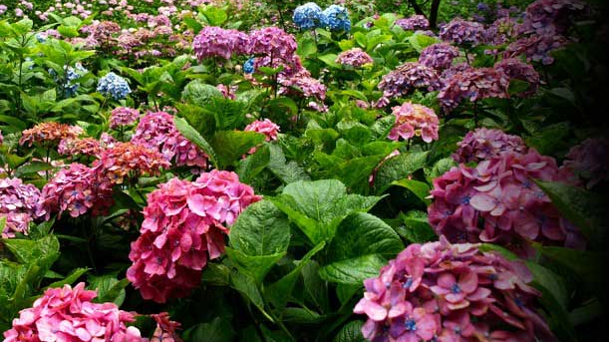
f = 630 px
What is the real-world size of the magenta hydrangea bloom located at (501, 203) at its longest (millimeters)? Return JSON.
Answer: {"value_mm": 180}
Estimate the distance between the camera and the magenta hydrangea bloom located at (501, 203). Give it in millimeters. Return JSON.
Answer: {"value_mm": 711}
